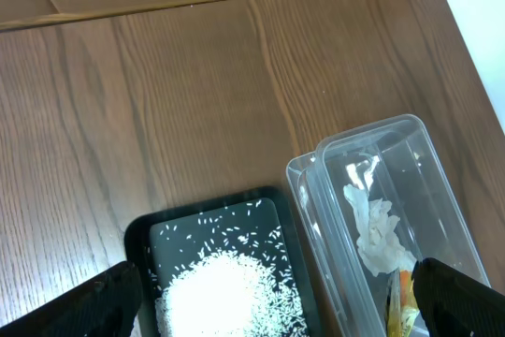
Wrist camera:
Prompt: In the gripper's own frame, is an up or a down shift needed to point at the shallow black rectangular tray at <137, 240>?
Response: down

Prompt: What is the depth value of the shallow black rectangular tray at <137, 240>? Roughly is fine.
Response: approx. 36 cm

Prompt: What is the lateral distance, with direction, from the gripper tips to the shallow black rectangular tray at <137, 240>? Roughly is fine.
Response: left 16 cm

